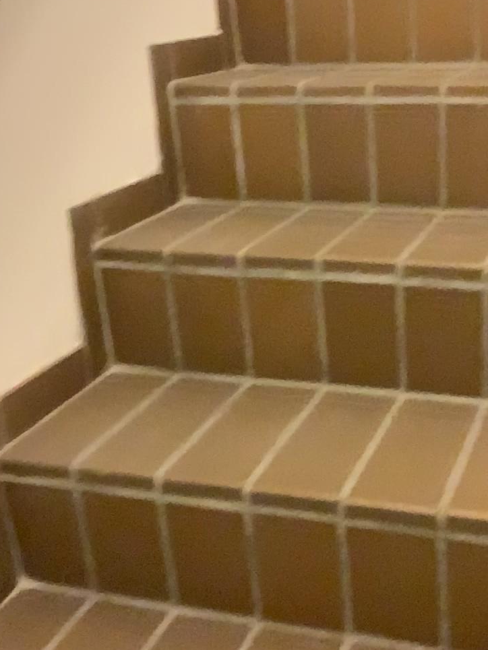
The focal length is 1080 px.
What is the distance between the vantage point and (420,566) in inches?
44.7

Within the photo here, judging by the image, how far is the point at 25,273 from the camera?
133cm

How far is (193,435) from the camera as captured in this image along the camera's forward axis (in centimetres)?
129

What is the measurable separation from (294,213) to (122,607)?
1.96ft

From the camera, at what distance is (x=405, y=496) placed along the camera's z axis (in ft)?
3.71

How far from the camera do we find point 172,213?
158 cm

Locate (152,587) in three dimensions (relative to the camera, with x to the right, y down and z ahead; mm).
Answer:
(-107, 309, 1286)

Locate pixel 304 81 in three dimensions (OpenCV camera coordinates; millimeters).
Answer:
(91, -367, 1626)

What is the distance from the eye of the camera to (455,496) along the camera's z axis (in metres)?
1.12

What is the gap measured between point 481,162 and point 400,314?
12.1 inches

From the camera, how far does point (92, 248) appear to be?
144 centimetres

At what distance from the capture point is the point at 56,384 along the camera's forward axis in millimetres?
1402

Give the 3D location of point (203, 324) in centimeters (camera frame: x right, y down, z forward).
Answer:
(-5, 0, 147)

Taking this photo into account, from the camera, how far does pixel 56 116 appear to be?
4.50ft
